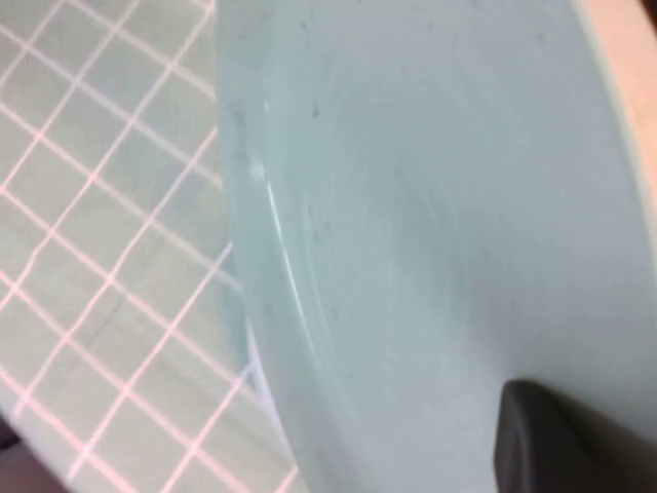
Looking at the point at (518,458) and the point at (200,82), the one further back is the point at (200,82).
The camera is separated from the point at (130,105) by 0.386 m.
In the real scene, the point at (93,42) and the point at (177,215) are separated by 0.136 m, point to point.
